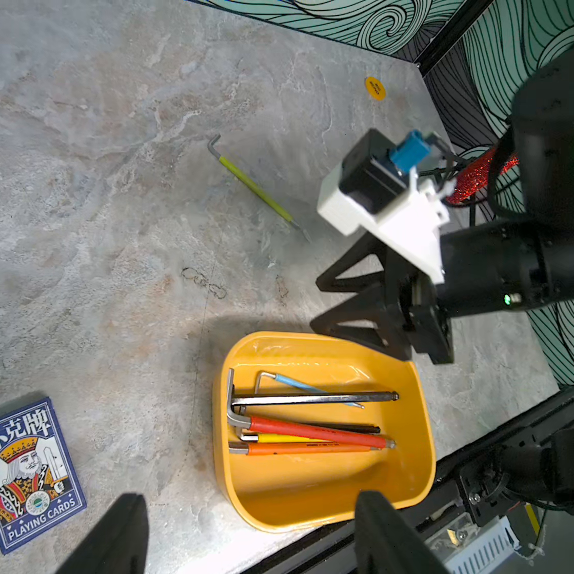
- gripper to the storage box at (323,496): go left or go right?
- Right.
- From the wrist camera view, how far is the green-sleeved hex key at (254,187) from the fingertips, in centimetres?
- 42.7 centimetres.
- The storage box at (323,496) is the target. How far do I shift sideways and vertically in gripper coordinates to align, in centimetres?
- Right: 7.6 centimetres, then down: 23.2 centimetres.
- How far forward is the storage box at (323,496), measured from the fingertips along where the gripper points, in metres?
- 0.177 metres.
